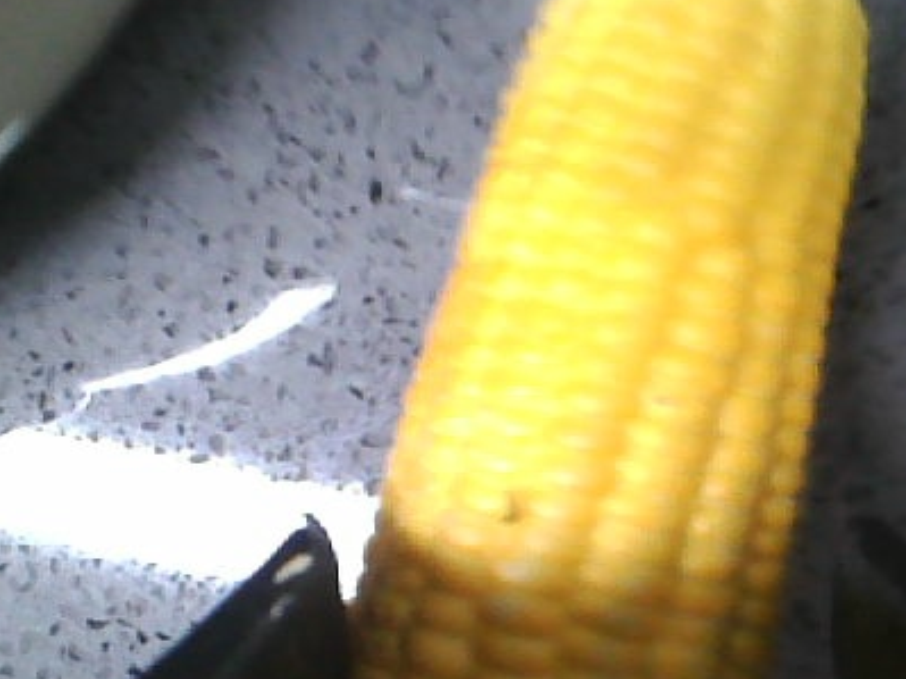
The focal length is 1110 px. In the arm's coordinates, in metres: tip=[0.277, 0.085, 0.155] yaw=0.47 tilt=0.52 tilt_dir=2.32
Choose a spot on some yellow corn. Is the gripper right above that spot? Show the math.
Yellow corn: pixel (566, 609)
Going straight down, the gripper lands at: (594, 605)
Offset right in the image ≈ 0.000 m
Offset up in the image ≈ 0.001 m
Image right, in the arm's axes = (cos(yaw), sin(yaw)) = (cos(0.47), sin(0.47)) = (0.892, 0.453)
Image up, in the arm's axes = (-sin(yaw), cos(yaw)) = (-0.453, 0.892)
Move = offset right × image right + offset up × image up = 0.000 × (0.892, 0.453) + 0.001 × (-0.453, 0.892) = (0.000, 0.001) m
Target = tip + move = (0.277, 0.085) + (0.000, 0.001) = (0.277, 0.086) m
Length of the move = √(0.000² + 0.001²) = 0.001 m
Lined up (within 0.02 m)? 0.001 < 0.02, so yes
